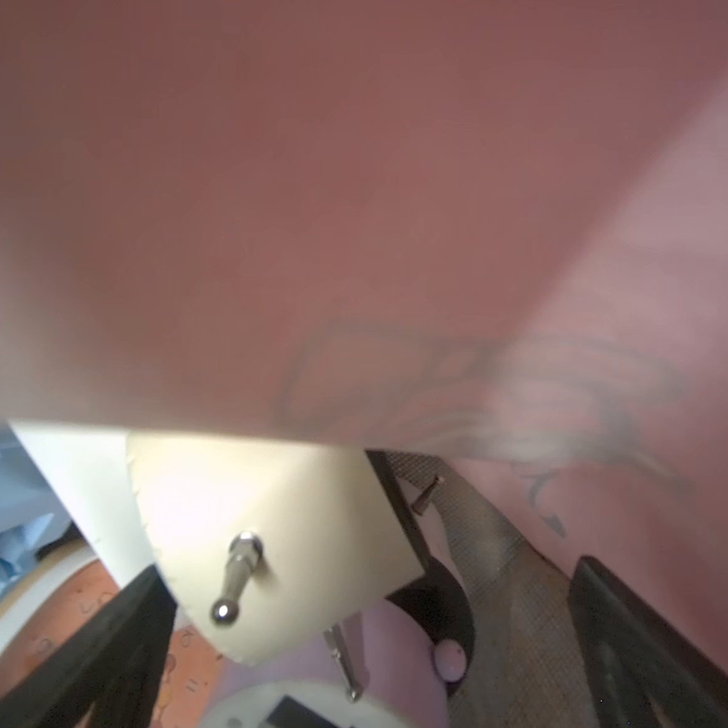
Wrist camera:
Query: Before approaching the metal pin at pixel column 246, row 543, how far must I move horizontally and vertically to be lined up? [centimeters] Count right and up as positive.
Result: [-2.4, 1.7]
